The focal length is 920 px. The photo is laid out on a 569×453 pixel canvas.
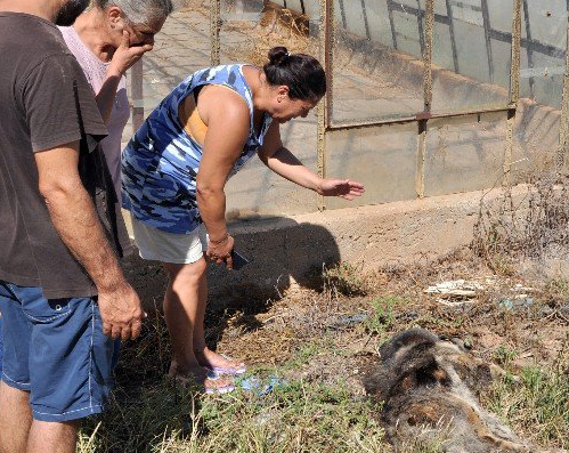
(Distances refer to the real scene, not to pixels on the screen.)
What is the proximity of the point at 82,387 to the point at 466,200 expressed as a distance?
3.59m

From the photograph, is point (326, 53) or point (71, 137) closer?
point (71, 137)

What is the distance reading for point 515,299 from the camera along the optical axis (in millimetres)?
5280

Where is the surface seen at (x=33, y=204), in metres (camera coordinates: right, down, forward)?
(-0.78, -0.07, 2.91)

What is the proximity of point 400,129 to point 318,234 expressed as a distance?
0.89m

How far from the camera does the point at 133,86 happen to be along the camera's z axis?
5126mm

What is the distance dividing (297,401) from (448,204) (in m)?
2.20

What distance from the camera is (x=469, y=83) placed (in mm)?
5994

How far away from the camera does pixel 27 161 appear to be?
287 centimetres

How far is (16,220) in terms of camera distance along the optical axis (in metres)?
2.96

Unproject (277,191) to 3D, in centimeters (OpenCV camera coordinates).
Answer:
(-4, -22, 564)

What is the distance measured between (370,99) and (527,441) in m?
2.46

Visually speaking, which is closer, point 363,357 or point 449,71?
point 363,357

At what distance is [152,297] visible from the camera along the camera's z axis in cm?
522

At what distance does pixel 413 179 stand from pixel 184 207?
2.15m

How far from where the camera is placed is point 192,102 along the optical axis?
414 cm

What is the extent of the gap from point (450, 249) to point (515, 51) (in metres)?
1.39

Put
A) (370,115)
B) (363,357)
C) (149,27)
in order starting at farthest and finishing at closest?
(370,115) → (363,357) → (149,27)

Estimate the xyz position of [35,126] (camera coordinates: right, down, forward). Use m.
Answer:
(-0.73, -0.30, 2.74)

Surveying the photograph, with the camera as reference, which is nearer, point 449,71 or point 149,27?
point 149,27

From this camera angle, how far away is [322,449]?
397cm

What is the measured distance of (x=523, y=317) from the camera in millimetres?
5136

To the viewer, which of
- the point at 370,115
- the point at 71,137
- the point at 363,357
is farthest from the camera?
the point at 370,115
